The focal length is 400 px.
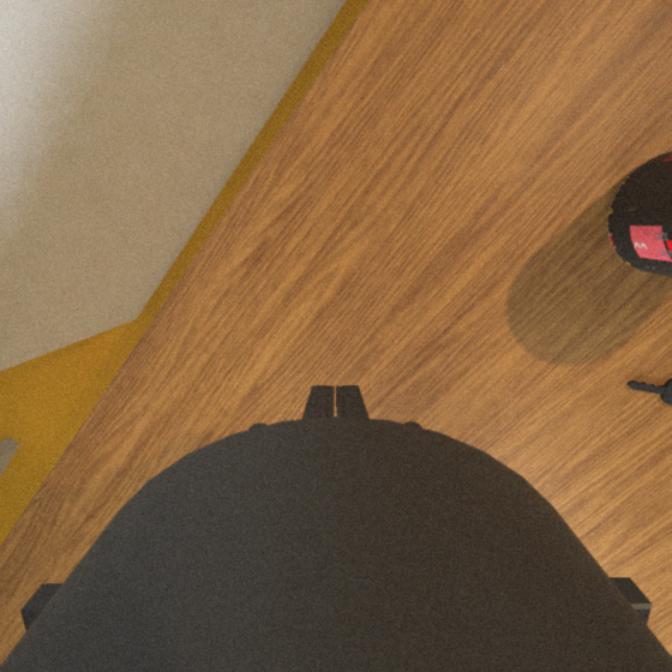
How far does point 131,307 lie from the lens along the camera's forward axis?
105.9 cm

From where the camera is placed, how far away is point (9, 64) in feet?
1.264

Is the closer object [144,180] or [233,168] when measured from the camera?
[144,180]

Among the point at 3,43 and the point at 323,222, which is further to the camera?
the point at 3,43

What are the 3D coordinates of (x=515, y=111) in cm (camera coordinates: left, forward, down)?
(-11.1, 24.9, -14.0)

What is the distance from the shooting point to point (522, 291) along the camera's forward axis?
277 millimetres

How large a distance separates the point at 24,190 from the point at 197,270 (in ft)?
1.236

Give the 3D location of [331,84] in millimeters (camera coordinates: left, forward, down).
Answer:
(3, 257, -161)

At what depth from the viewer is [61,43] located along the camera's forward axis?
415 mm

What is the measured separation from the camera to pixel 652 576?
32.5cm

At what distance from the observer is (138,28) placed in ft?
1.575

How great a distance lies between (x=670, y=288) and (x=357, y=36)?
0.260 metres

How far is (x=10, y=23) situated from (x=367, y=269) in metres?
0.403

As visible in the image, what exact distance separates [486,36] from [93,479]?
458mm

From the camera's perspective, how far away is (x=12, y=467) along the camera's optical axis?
4.425 ft

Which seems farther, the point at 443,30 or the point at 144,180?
the point at 144,180

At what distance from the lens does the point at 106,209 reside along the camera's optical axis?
2.206ft

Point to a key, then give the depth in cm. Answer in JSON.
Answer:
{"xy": [652, 388], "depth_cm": 28.1}
